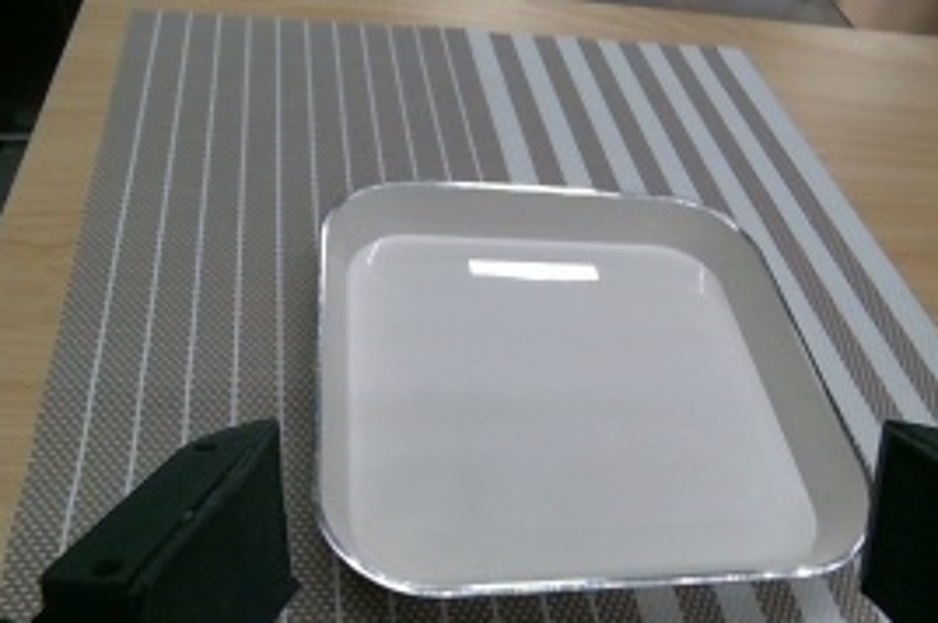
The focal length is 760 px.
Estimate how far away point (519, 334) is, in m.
0.248
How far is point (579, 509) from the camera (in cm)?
21.2
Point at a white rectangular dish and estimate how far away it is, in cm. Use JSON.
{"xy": [579, 435], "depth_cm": 22.7}
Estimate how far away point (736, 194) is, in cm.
31.9
